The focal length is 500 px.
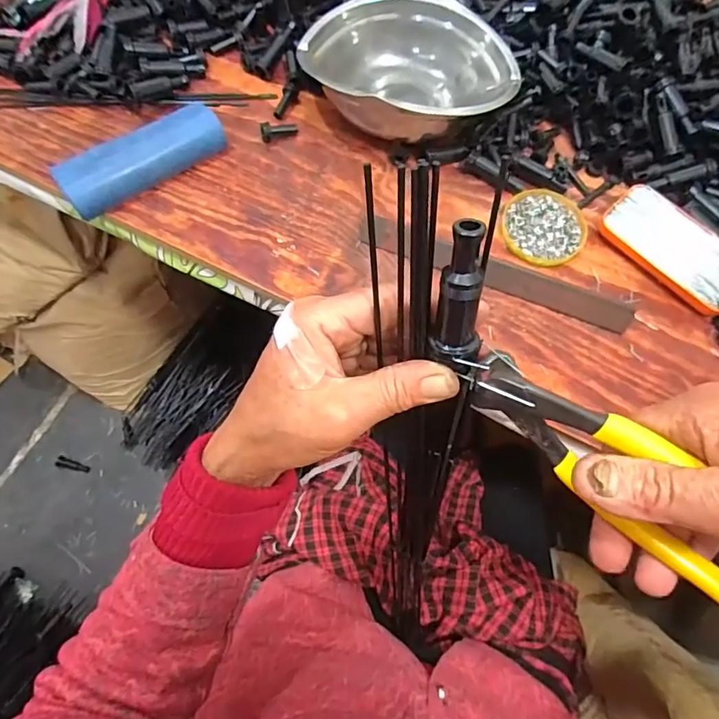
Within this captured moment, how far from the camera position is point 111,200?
0.489 m

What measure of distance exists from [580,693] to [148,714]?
0.906 m

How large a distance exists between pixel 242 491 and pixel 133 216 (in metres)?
0.354

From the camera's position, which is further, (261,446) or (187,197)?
(187,197)

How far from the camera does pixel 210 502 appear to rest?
256 mm

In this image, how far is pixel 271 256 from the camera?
19.13 inches

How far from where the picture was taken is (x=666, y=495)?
0.631 feet

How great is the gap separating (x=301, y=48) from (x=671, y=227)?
0.419 metres

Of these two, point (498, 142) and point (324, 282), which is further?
point (498, 142)

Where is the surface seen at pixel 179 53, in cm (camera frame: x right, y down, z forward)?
(-20.2, -34.3, 56.4)

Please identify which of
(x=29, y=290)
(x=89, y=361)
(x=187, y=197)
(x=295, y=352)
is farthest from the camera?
(x=89, y=361)

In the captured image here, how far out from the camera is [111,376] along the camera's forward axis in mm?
1081

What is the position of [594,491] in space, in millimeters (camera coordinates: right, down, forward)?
(96, 54, 205)

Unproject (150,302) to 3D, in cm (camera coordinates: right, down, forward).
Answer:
(-39.6, -10.8, 95.3)

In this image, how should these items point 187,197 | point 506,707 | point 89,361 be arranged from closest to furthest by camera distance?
point 506,707, point 187,197, point 89,361

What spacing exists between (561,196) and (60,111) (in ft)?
1.775

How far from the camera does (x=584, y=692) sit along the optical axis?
0.895 meters

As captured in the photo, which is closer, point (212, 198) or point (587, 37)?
point (212, 198)

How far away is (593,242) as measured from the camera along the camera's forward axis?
1.697 ft

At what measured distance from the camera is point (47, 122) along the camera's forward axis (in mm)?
530

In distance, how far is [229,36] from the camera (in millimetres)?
586

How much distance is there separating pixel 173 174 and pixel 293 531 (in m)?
0.390

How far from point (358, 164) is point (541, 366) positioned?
281mm
